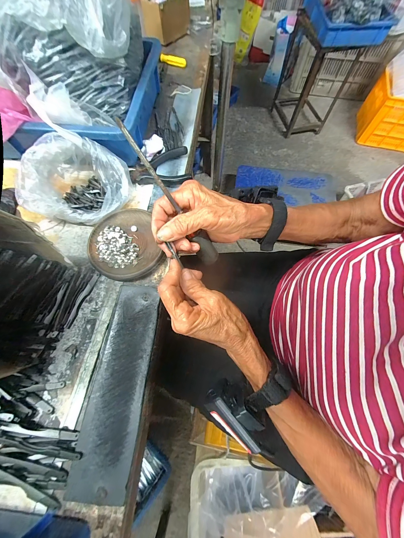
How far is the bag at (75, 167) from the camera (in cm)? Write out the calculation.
Opposite edges: (15, 184), (132, 184)
Real span ≈ 17.5 cm
Span in pixels = 132 - 15 = 117 px
Focal length ≈ 200 px
Distance from the camera = focal length · real span / span in pixels = 200 · 17.5 / 117 = 29.9 cm
